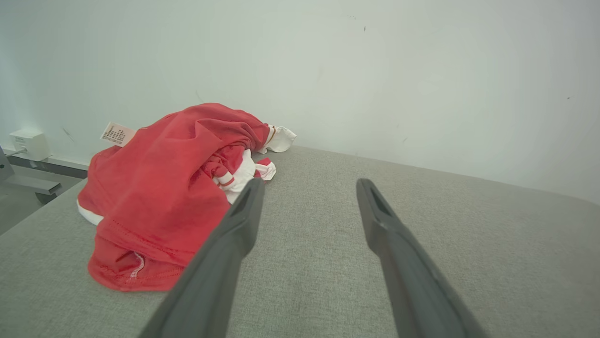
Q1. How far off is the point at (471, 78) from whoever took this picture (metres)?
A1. about 0.570 metres

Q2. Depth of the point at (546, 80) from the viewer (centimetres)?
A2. about 54.9 centimetres

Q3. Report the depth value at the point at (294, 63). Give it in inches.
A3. about 23.5 inches

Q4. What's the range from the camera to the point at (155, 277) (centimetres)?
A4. about 19.7 centimetres

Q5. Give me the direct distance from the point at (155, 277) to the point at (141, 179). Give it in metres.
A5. about 0.093 metres

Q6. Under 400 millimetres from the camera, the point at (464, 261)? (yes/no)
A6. yes

